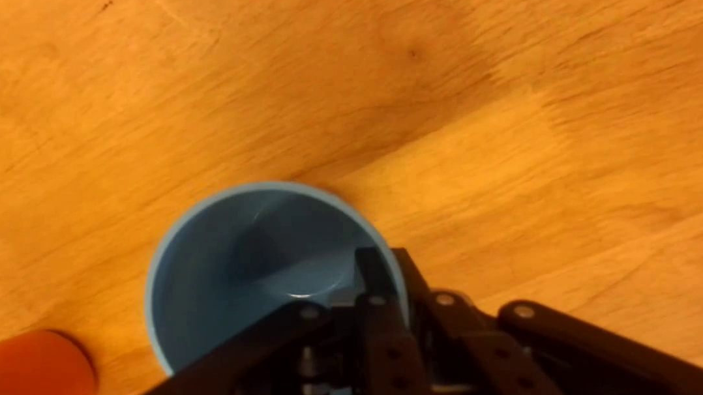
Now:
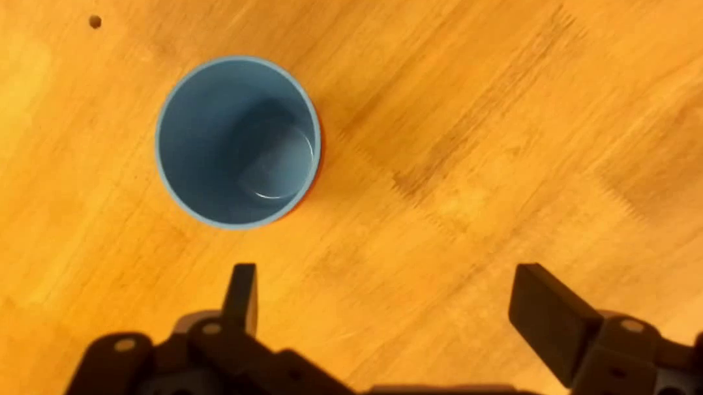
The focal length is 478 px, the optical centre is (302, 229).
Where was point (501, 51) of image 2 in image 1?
hidden
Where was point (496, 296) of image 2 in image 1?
out of view
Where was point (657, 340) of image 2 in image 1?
on the gripper
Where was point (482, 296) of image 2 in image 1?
out of view
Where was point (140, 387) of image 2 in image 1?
on the gripper
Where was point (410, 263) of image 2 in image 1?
out of view
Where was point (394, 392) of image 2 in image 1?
on the gripper
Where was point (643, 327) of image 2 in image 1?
on the gripper
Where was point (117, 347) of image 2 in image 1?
on the gripper
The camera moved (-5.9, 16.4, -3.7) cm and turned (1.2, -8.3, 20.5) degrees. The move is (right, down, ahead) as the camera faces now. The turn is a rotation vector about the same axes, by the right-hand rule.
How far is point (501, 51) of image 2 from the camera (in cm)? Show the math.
Same point in image 1: hidden, so can't triangulate
Depth ≈ 27.1 cm
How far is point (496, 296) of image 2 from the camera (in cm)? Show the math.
Same point in image 1: out of view, so can't triangulate
Depth ≈ 31.0 cm
